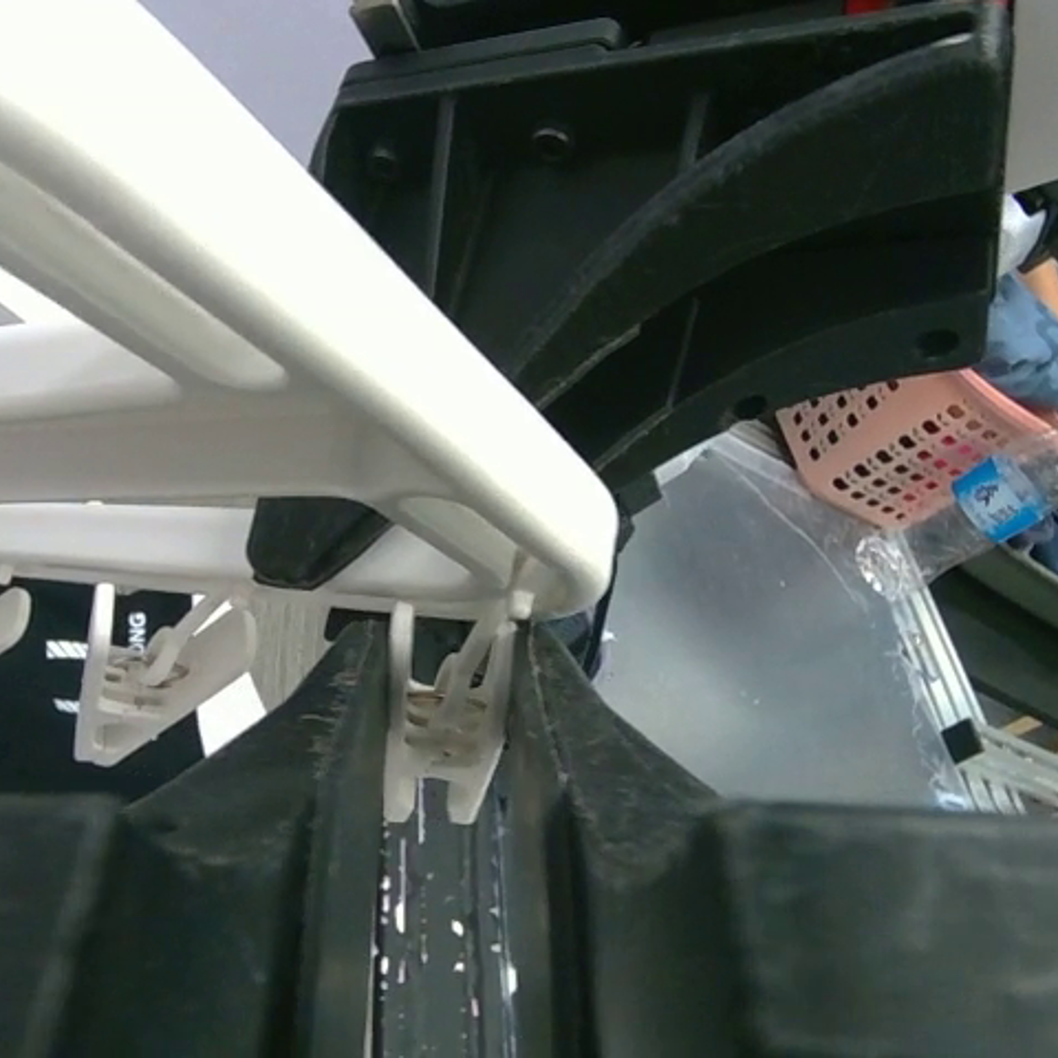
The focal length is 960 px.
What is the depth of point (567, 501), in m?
0.103
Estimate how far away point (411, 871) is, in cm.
41.5
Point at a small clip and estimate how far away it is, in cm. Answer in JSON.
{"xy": [150, 684], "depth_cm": 18.0}
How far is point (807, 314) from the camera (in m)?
0.156
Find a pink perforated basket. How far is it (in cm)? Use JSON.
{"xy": [889, 439], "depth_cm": 81.3}
